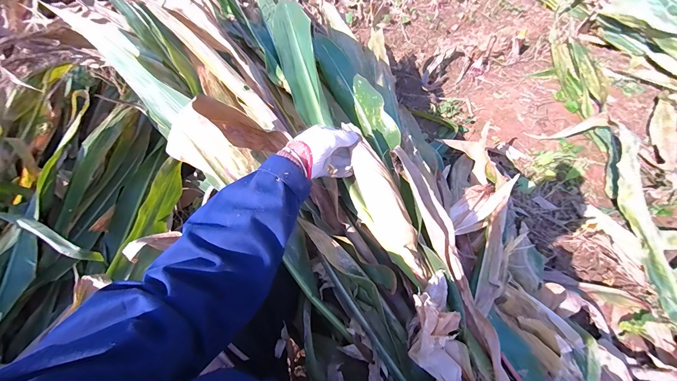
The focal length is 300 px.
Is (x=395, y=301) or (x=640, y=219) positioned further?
(x=640, y=219)

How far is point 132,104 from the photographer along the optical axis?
3.185ft

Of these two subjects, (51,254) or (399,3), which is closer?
(51,254)

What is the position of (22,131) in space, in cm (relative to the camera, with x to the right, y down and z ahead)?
(-90.3, -16.8, 86.3)

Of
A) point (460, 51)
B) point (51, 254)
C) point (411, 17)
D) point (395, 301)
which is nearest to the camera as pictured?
point (395, 301)

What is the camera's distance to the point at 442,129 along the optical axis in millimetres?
1141

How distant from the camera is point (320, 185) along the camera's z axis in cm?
58.2

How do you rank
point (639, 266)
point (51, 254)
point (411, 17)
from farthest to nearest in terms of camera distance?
1. point (411, 17)
2. point (639, 266)
3. point (51, 254)

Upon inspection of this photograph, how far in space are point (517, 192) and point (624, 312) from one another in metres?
0.420

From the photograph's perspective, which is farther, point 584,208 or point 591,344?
point 584,208

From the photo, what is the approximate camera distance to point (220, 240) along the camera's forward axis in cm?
38.1

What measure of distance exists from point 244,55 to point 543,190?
3.340ft

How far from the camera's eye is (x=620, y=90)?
1284 millimetres

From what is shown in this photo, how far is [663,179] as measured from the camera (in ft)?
3.475

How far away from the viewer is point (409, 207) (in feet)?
1.722

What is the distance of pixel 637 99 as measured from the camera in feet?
4.180

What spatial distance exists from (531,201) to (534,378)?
24.42 inches

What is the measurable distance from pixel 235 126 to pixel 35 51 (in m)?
0.702

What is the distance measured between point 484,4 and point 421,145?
1.271 meters

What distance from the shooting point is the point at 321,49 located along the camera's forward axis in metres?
0.824

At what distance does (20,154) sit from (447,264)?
3.610ft

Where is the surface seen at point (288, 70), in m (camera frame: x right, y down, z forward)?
(-0.110, -0.267, 0.671)

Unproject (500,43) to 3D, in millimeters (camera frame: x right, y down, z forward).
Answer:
(793, -717, 1478)
